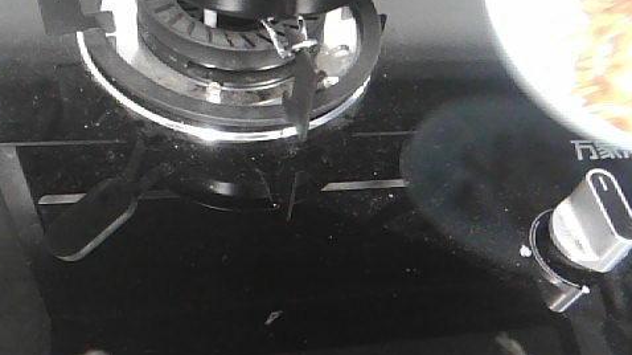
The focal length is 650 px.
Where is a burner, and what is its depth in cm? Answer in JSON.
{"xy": [209, 76], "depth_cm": 35.4}
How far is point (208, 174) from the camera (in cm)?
33.9
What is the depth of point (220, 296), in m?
0.302
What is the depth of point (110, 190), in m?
0.325
